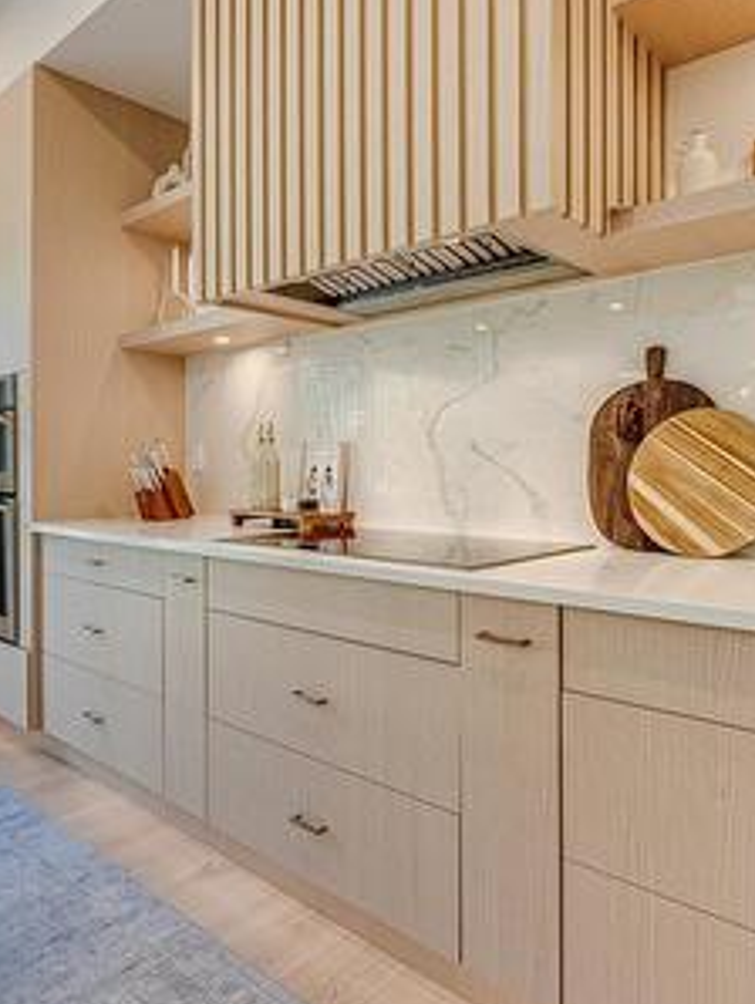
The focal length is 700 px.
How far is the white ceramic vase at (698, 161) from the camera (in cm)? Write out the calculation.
Endpoints: (698, 129), (698, 192)
Real size: about 13.5 cm
Apparent size = 192 - 129 = 63 px
Depth = focal length * real size / apparent size = 700 * 13.5 / 63 = 150.0 cm
